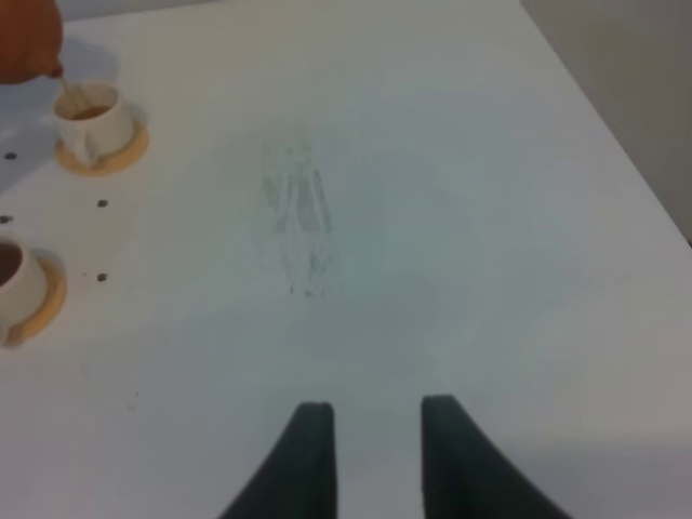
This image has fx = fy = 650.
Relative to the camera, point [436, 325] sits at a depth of 14.2 inches.
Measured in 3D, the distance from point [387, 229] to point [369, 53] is 7.9 inches.
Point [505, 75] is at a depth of 20.2 inches.
